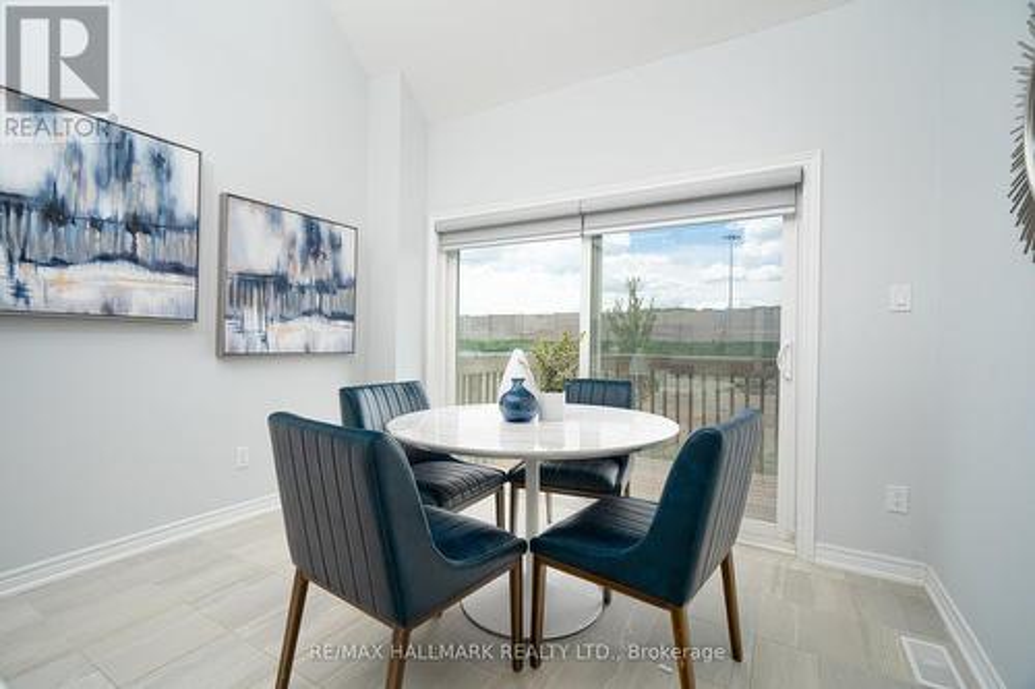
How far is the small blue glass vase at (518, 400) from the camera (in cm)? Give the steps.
Opposite edges: (518, 377), (518, 423)
True span ≈ 17.5 cm
Span in the image = 423 − 377 = 46 px
Focal length ≈ 470 px
Distance = focal length × true span ÷ span in the image = 470 × 17.5 ÷ 46 = 178.8 cm
